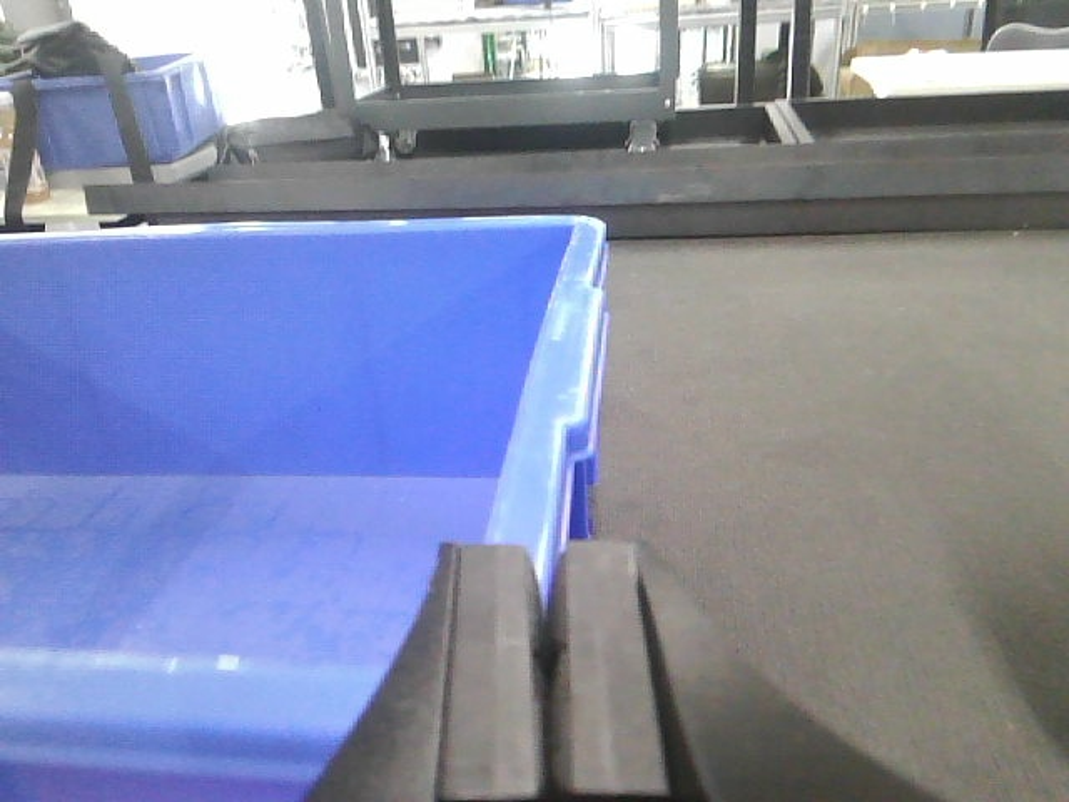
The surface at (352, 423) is 0.041 m above the table.
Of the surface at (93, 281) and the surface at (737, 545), the surface at (737, 545) is lower.
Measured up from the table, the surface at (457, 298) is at 0.127 m.
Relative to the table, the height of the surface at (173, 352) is 0.090 m.
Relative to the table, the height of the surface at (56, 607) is 0.000 m.
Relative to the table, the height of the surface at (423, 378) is 0.075 m.
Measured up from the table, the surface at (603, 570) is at 0.234 m.
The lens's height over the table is 0.301 m.
